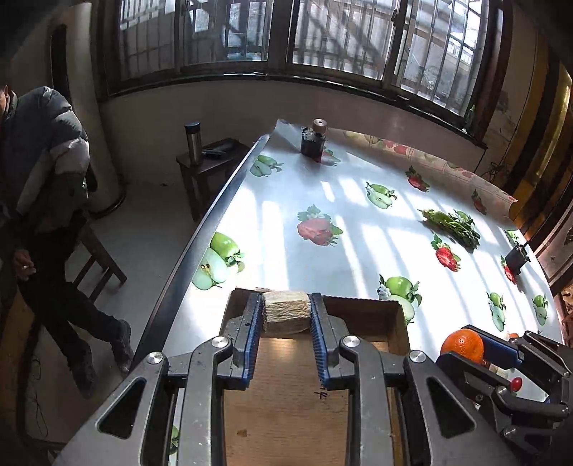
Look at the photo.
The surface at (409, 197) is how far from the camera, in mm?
Roughly 458 millimetres.

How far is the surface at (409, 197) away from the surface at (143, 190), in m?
It's about 1.876 metres.

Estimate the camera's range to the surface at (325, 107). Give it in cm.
Roughly 99.1 centimetres from the viewpoint.

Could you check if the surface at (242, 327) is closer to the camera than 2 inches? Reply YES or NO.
NO.

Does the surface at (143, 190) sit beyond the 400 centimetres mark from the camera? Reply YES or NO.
NO.

